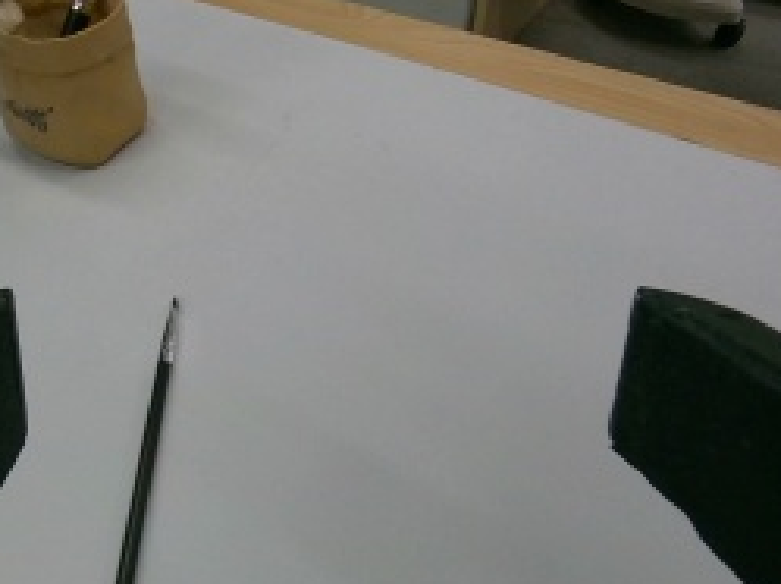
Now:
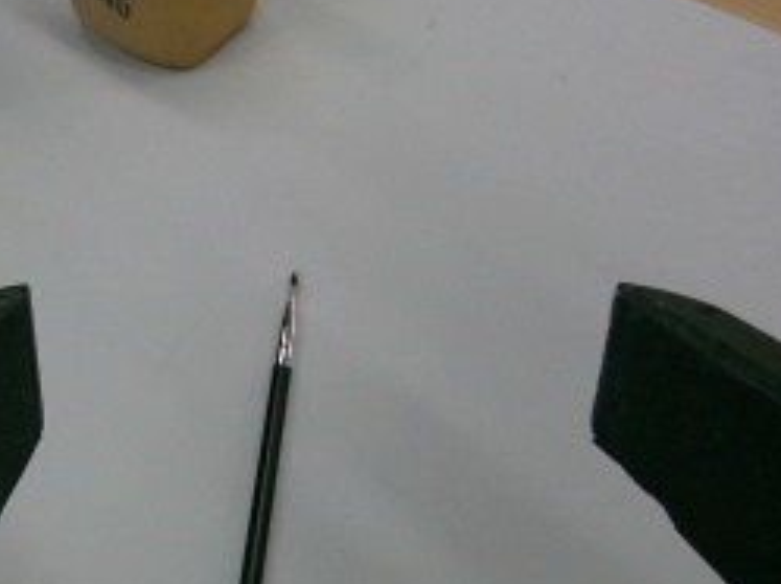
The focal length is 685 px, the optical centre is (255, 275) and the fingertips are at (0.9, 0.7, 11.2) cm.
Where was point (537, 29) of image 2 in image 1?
[366, 114]
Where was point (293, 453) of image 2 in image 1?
[172, 443]
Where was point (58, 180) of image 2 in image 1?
out of view
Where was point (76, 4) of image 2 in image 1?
[8, 127]
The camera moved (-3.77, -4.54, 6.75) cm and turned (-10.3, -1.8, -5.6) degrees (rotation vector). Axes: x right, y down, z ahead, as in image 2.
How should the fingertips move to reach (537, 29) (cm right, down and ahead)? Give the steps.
In image 1: (366, 114)
Lens distortion: small
With the camera's turn undone = (366, 114) rotated by (10.3, 1.8, 5.6) degrees = (418, -11)
Shift in x = 418 − 537 = -119 px
Pixels from centre = 418 − 255 = 163 px
Depth = (focal length × move right − pixels from centre × move ahead) ÷ shift = (685 × (-3.77) − 163 × 6.75) ÷ (-119) = (-2582.45 − 1100.25) ÷ (-119) = -3682.7 ÷ (-119) = 30.9 cm
Right of the camera = (x − centre x) × depth ÷ focal length = (537 − 255) × 30.9 ÷ 685 = 12.7 cm
Down from the camera = (y − centre y) × depth ÷ focal length = (29 − 275) × 30.9 ÷ 685 = -11.1 cm
From the fingertips = (right, down, depth) − fingertips = (12.7, -11.1, 30.9) − (0.9, 0.7, 11.2) = (11.8, -11.8, 19.7) cm
Between the fingers? no
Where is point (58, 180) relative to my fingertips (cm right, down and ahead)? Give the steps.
In image 1: out of view, so can't triangulate
Estimated depth ≈ 26.0 cm
Right of the camera = (x − centre x) × depth ÷ focal length = (58 − 255) × 26.0 ÷ 685 = -7.5 cm
Down from the camera = (y − centre y) × depth ÷ focal length = (180 − 275) × 26.0 ÷ 685 = -3.6 cm
From the fingertips = (right, down, depth) − fingertips = (-7.5, -3.6, 26.0) − (0.9, 0.7, 11.2) = (-8.4, -4.3, 14.8) cm
Between the fingers? no
